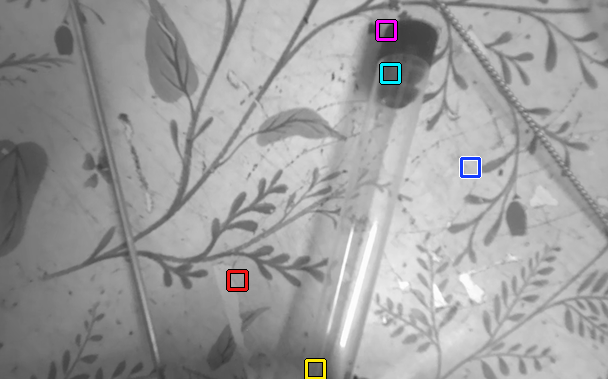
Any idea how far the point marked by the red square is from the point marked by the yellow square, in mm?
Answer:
36 millimeters
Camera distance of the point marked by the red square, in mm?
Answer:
100 millimeters
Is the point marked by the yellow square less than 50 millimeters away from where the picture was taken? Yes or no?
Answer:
no
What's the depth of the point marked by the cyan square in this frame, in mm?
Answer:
104 millimeters
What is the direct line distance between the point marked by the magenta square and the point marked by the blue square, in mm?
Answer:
49 millimeters
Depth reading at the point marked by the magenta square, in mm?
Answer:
108 millimeters
